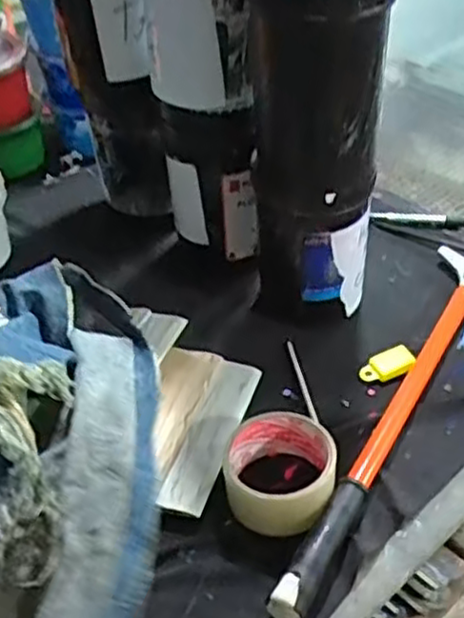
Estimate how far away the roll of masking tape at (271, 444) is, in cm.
58.4
